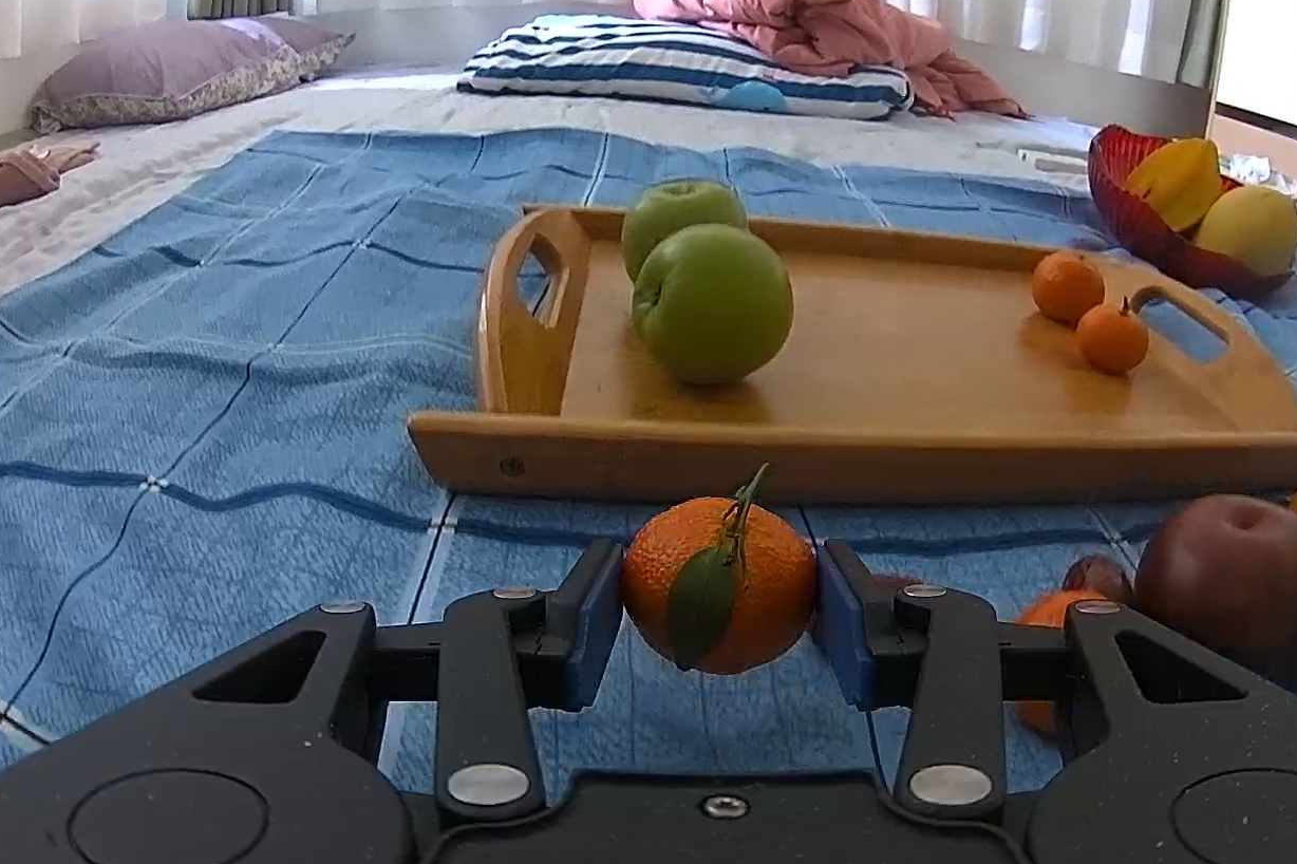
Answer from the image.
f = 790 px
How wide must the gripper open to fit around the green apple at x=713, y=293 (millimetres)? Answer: Maybe 58 mm.
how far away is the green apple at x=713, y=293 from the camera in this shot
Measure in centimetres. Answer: I'd estimate 27.4 cm.
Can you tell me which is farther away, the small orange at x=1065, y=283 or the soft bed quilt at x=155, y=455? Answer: My answer is the small orange.
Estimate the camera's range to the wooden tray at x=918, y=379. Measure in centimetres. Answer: It's roughly 32.6 cm from the lens.
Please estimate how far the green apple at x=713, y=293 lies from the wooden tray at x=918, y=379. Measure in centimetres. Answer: Just about 10.4 cm.
